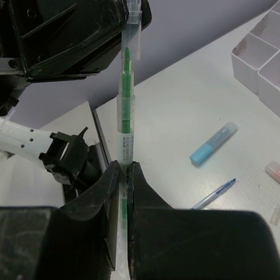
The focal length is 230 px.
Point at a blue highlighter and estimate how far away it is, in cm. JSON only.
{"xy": [213, 143], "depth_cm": 45.8}
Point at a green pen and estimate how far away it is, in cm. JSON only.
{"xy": [125, 111], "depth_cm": 12.6}
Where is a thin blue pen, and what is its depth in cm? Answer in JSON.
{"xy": [214, 193], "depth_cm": 40.9}
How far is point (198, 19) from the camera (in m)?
0.663
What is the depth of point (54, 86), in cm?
67.2
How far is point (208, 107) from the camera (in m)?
0.532
